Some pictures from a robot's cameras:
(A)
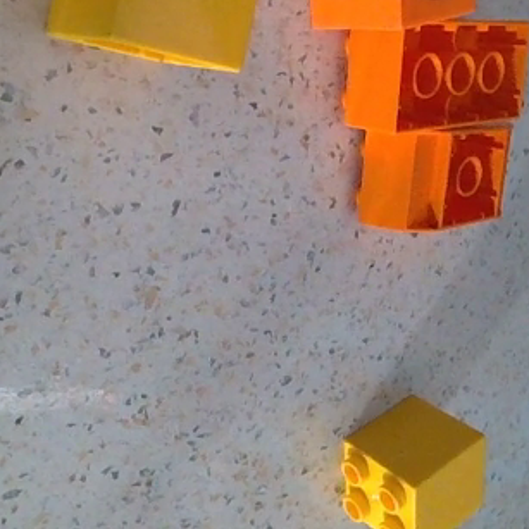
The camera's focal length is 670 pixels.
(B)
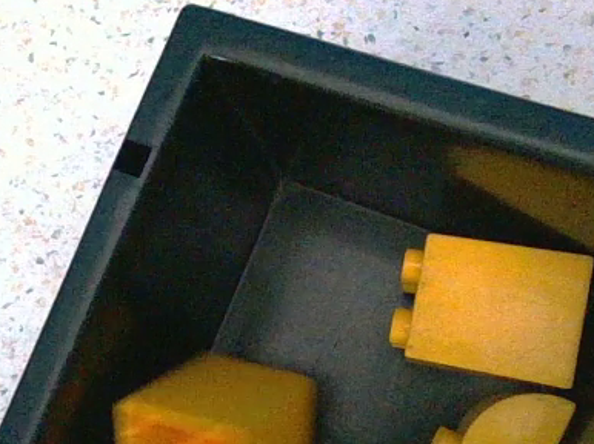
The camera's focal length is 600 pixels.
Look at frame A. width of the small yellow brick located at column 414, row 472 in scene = 5.1 centimetres
